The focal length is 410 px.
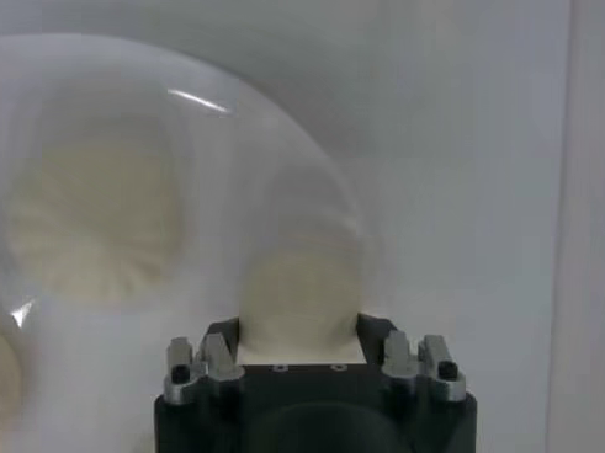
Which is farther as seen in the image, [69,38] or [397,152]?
[397,152]

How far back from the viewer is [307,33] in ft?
0.822

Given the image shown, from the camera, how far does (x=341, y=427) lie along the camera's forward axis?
0.130 meters

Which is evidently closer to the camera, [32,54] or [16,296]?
[32,54]

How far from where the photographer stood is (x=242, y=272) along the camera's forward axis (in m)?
0.246

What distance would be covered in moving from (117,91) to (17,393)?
0.181 meters

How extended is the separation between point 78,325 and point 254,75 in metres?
0.179

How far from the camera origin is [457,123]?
0.296 meters

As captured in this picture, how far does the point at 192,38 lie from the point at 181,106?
0.123 ft

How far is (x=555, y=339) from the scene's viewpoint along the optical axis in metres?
0.342

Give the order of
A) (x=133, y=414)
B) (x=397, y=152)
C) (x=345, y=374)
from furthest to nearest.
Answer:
(x=397, y=152), (x=133, y=414), (x=345, y=374)

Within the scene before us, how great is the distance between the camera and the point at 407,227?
284 mm

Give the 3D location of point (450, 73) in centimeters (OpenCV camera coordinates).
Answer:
(10.3, -10.8, 29.1)

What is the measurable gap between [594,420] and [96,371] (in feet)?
1.307

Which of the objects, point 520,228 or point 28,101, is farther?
point 520,228

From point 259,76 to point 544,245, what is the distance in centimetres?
26.0

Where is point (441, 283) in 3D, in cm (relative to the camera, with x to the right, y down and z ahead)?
(10.0, 4.1, 29.8)

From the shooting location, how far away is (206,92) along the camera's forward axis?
0.731 feet

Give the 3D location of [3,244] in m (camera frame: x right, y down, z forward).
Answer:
(-0.167, 0.010, 0.216)

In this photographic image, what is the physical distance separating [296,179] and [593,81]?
257 mm

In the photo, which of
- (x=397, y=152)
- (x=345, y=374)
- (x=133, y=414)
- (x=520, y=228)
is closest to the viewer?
(x=345, y=374)

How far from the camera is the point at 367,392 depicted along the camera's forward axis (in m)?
0.151

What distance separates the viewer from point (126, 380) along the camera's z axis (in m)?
0.234
